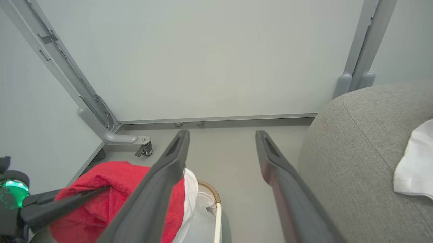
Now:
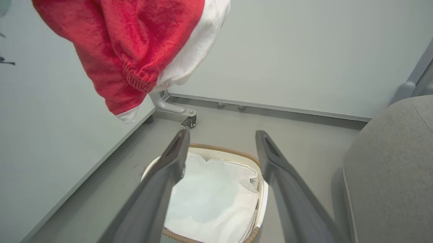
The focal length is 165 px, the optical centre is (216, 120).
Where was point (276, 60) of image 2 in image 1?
[218, 73]
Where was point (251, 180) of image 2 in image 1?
[208, 208]
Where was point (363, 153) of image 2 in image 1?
[309, 159]
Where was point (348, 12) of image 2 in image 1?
[273, 18]
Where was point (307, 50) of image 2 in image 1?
[244, 59]
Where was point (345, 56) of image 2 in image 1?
[280, 59]
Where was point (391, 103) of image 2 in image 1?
[334, 96]
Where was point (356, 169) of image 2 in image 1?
[307, 176]
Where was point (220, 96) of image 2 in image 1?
[174, 116]
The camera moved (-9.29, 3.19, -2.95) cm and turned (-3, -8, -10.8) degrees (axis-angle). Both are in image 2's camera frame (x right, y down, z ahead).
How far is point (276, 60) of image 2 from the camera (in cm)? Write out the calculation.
Match in image 1: (218, 73)
Lens distortion: small
With the camera's turn undone = (218, 73) rotated by (3, 8, 10.8) degrees = (251, 66)
Shift in x = 251 - 276 = -25 px
Pixels from centre = 251 - 216 = 35 px
Depth = (focal length * move right - pixels from centre * move ahead) / shift = (165 * (-9.29) - 35 * (-2.95)) / (-25) = (-1532.85 - (-103.25)) / (-25) = -1429.6 / (-25) = 57.2 cm
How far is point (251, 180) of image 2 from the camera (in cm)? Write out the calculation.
Match in image 1: (208, 208)
Lens distortion: small
With the camera's turn undone = (208, 208) rotated by (3, 8, 10.8) degrees = (216, 196)
Shift in x = 216 - 251 = -35 px
Pixels from centre = 216 - 216 = 0 px
Depth = (focal length * move right - pixels from centre * move ahead) / shift = (165 * (-9.29) - 0 * (-2.95)) / (-35) = (-1532.85 - 0) / (-35) = -1532.85 / (-35) = 43.8 cm
